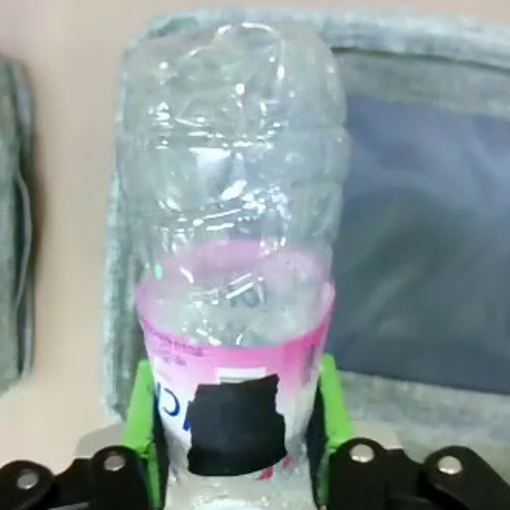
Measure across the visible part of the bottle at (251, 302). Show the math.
Actual span ≈ 3.8 cm
Edges: (136, 302), (331, 302)
Span in pixels = 331 - 136 = 195 px
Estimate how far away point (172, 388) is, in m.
0.110
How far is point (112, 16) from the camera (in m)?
0.312
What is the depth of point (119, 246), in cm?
26.4
